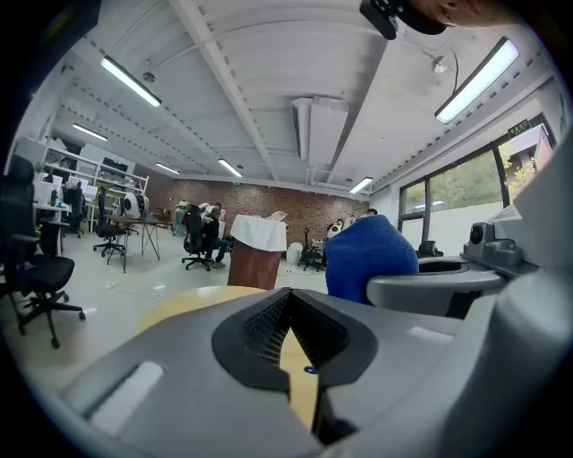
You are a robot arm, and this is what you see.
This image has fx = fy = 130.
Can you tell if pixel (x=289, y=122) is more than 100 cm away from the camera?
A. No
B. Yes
B
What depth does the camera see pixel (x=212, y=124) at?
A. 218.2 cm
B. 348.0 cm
A
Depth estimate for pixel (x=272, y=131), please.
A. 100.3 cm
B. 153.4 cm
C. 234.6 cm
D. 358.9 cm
C
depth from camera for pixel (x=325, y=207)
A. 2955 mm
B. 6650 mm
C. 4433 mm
C
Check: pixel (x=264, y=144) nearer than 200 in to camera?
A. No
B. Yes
B
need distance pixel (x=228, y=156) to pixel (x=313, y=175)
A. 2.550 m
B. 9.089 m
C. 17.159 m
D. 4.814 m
A
